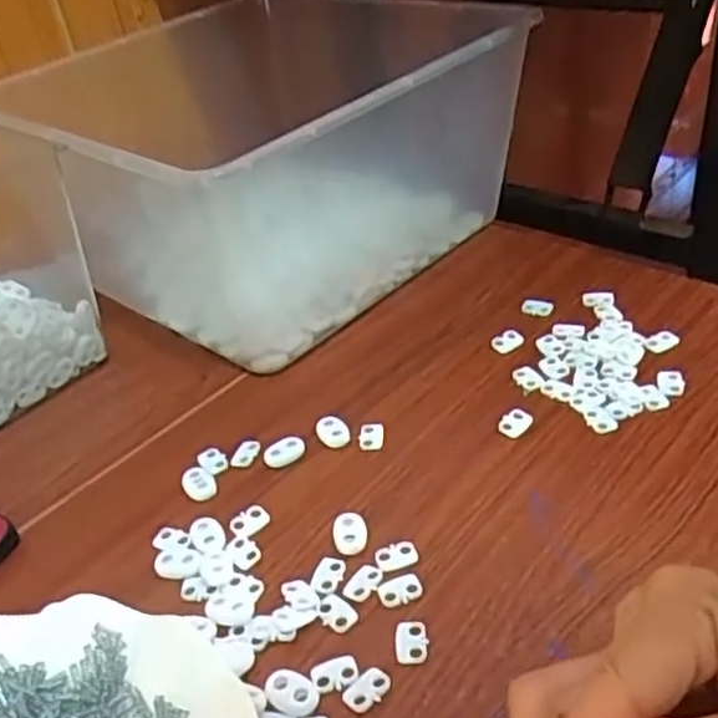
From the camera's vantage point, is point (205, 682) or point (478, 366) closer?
point (205, 682)

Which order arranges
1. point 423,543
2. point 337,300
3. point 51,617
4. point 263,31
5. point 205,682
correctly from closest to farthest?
point 205,682, point 51,617, point 423,543, point 337,300, point 263,31

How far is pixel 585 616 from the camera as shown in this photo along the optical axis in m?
0.315

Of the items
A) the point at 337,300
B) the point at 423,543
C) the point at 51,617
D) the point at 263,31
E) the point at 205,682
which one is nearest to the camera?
the point at 205,682

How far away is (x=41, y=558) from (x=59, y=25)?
468mm

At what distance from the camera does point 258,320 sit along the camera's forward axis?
1.591ft

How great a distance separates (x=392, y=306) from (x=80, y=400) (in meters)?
0.209

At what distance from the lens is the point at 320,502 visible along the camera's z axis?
0.386m

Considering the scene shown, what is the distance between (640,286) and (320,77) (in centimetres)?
35.5

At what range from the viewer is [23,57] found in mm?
640

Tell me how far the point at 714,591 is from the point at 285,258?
37.6 centimetres

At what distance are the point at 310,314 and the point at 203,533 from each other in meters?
0.176

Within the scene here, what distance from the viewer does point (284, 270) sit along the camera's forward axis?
53.2cm

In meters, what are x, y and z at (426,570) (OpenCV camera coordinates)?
(0.030, 0.095, 0.344)

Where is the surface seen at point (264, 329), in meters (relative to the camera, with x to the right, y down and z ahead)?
(-0.059, -0.018, 0.482)

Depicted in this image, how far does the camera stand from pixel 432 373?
46.0cm

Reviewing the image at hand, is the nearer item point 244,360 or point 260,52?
point 244,360

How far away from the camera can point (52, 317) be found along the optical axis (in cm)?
47.7

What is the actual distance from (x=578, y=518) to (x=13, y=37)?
1.873 ft

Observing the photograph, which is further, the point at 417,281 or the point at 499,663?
the point at 417,281

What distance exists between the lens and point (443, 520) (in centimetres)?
36.6

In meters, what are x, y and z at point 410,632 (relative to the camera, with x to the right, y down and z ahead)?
(0.021, 0.113, 0.318)

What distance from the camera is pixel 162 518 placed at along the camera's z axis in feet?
1.275
